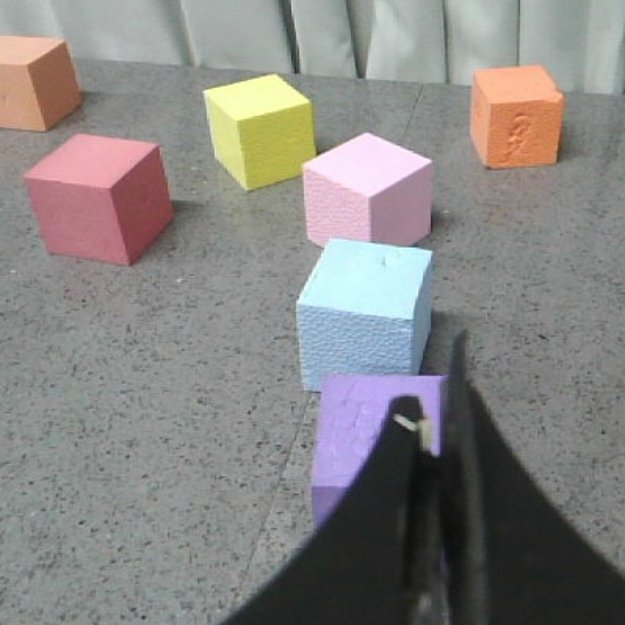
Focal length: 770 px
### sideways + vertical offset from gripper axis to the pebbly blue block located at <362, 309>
Shift 3.5 centimetres to the left and 9.6 centimetres down.

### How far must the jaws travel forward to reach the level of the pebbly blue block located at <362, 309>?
24.8 centimetres.

